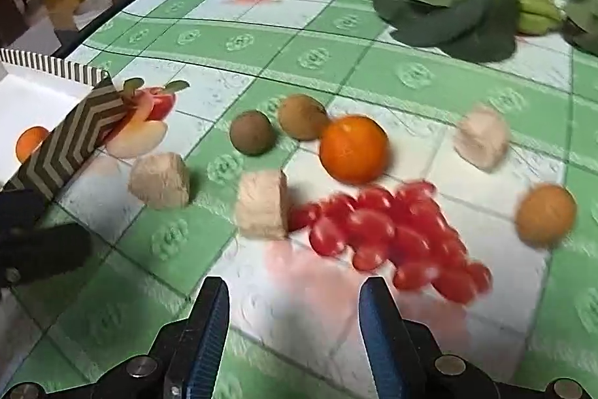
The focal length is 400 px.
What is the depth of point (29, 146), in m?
0.23
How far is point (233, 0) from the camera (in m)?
0.35
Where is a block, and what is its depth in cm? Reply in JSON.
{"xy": [159, 178], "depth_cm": 19.3}
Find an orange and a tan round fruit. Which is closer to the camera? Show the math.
Orange: pixel (355, 146), depth: about 17.3 cm
Tan round fruit: pixel (547, 211), depth: about 13.5 cm
Depths: 13.5 < 17.3
Closer to the camera: tan round fruit
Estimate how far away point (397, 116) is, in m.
0.21
